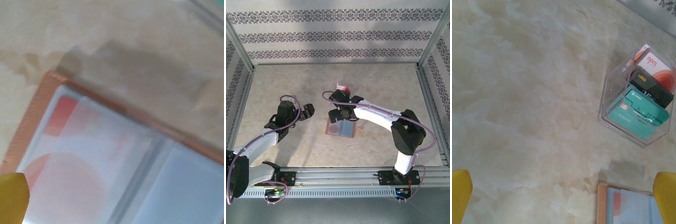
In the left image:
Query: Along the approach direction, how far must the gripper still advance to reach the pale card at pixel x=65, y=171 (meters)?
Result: approximately 0.051 meters
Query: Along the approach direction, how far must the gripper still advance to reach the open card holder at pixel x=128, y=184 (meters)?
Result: approximately 0.048 meters
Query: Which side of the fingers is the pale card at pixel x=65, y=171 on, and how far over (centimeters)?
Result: left: 5.2 centimeters
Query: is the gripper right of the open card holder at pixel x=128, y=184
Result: yes
